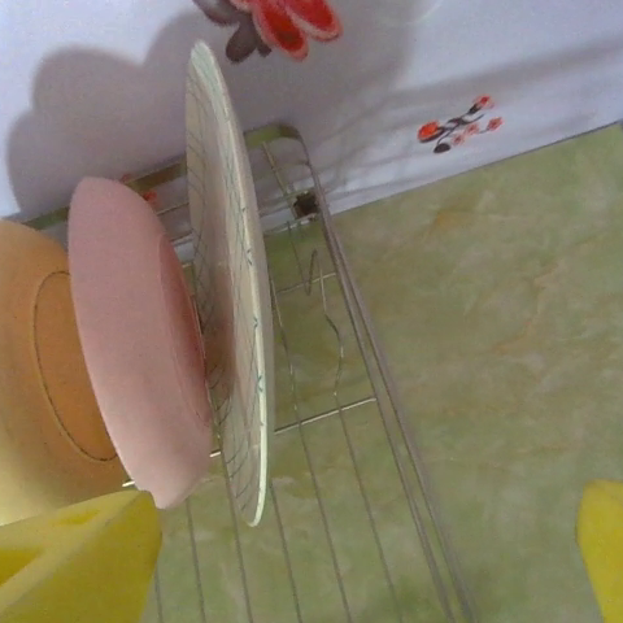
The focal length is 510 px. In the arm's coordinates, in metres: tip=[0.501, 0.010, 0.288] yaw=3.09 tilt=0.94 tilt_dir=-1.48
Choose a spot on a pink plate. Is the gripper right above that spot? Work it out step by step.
Pink plate: pixel (134, 325)
Spot straight below the gripper: (453, 561)
Gap right in the picture: about -0.123 m
Gap up in the picture: about 0.095 m
Picture right, in the arm's axes = (cos(yaw), sin(yaw)) = (cos(3.09), sin(3.09)) = (-0.999, 0.052)
Picture up, in the arm's axes = (-sin(yaw), cos(yaw)) = (-0.052, -0.999)
Move = gap right * picture right + gap up * picture up = -0.123 * (-0.999, 0.052) + 0.095 * (-0.052, -0.999) = (0.118, -0.101) m
Target = tip + move = (0.501, 0.010) + (0.118, -0.101) = (0.619, -0.091) m
Distance to move = sqrt(0.118^2 + (-0.101)^2) = 0.155 m
Lined up (within 0.02 m)? 0.155 >= 0.02, so no
